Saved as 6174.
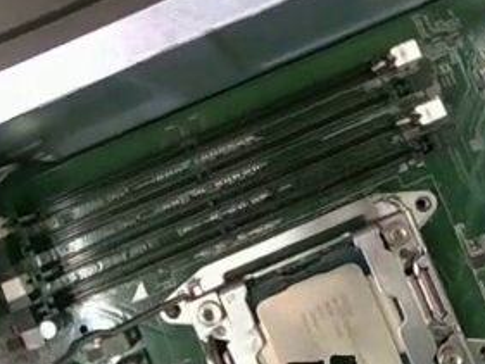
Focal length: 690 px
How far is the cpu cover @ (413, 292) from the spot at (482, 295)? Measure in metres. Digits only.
0.026
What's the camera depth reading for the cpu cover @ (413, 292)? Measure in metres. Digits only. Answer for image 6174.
0.231
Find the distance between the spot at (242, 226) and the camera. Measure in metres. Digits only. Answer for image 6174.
0.238
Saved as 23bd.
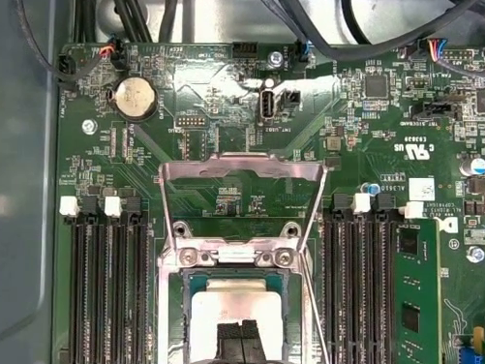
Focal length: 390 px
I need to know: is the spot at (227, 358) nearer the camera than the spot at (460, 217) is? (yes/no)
Yes.
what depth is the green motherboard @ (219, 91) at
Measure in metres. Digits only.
0.196
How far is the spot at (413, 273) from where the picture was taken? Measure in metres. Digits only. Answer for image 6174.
0.231
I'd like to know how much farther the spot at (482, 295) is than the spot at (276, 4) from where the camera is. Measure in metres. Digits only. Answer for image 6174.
0.147
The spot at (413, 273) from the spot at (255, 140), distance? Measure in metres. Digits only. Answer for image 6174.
0.070
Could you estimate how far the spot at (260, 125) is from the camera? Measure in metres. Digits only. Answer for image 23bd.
0.196
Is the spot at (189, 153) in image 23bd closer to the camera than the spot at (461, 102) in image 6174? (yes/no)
Yes.
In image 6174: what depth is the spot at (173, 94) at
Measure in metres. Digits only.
0.215
